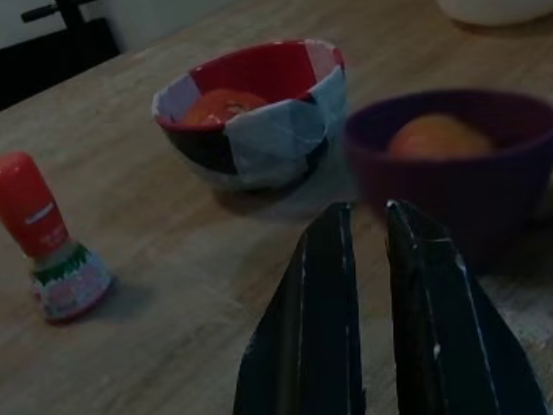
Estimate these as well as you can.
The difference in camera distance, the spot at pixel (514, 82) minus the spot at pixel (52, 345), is 9.7 cm.
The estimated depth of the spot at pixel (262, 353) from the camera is 7.8 cm.
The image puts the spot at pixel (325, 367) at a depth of 7.0 cm.
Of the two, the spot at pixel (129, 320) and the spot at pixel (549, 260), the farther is the spot at pixel (129, 320).
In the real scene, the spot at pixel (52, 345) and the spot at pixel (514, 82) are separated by 35.0 cm, point to point.
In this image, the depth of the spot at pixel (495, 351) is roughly 7.1 cm.
